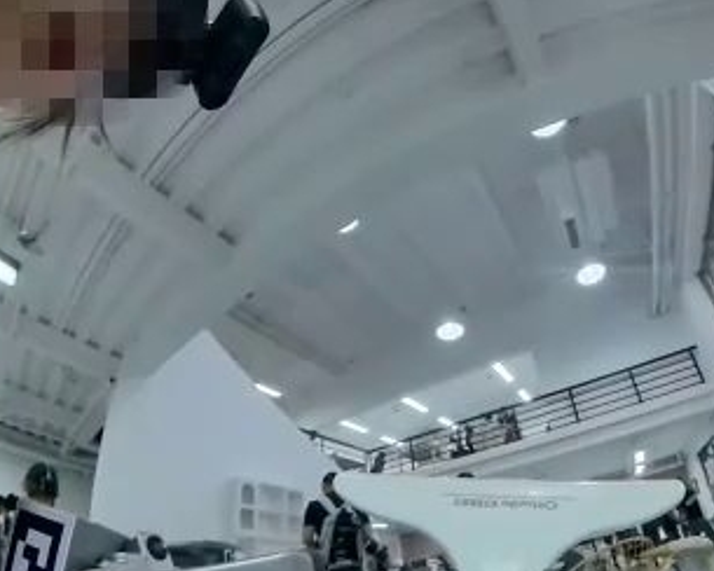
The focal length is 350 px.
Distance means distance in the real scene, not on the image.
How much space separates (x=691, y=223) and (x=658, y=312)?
2.421m

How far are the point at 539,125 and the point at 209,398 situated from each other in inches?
163.31

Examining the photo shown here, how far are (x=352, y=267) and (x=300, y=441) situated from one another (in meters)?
3.061

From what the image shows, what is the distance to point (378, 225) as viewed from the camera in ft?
19.315

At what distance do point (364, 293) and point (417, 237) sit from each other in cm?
162.0

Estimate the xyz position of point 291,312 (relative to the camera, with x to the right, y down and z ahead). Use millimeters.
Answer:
(-1311, 511, 7512)

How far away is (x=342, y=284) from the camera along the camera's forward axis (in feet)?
22.475

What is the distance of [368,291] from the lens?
22.762 feet

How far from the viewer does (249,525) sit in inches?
133.81

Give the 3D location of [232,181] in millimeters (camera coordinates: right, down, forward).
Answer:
(-666, -556, 2034)

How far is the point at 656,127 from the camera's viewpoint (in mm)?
3176

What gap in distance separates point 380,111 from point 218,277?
4.246 ft

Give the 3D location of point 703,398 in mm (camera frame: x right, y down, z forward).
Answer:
(5632, 1580, 3705)

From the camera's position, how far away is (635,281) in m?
5.434

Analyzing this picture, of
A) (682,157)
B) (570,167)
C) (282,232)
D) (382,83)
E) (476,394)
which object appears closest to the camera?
(382,83)

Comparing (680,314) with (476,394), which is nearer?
(680,314)

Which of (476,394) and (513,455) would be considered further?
(476,394)

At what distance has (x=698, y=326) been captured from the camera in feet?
13.040

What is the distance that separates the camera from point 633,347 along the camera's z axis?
523.7 centimetres

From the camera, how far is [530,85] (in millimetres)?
1335

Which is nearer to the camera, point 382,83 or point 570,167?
point 382,83

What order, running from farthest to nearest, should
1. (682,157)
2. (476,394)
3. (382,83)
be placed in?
1. (476,394)
2. (682,157)
3. (382,83)

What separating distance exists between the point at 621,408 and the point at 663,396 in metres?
0.810
